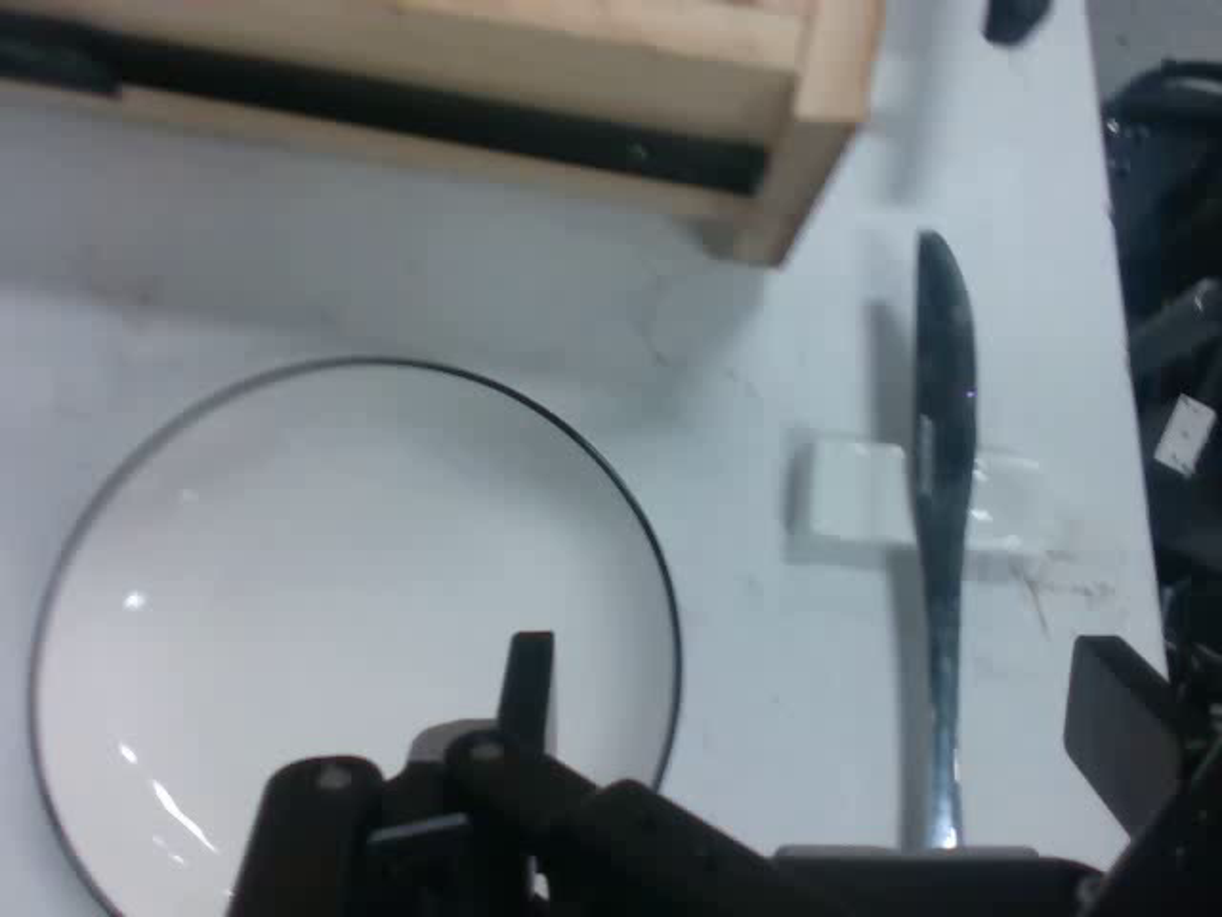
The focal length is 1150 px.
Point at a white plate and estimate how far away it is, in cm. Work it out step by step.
Pixel: (302, 577)
Edge pixels: (34, 710), (645, 520)
Span in the image = √((645 - 34)² + (710 - 520)²) = 640 px
Actual span ≈ 17.5 cm
Depth = focal length × actual span / span in the image = 1150 × 17.5 / 640 = 31.4 cm
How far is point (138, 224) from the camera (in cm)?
37.0
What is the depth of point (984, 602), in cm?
35.1
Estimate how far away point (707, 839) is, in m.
0.105
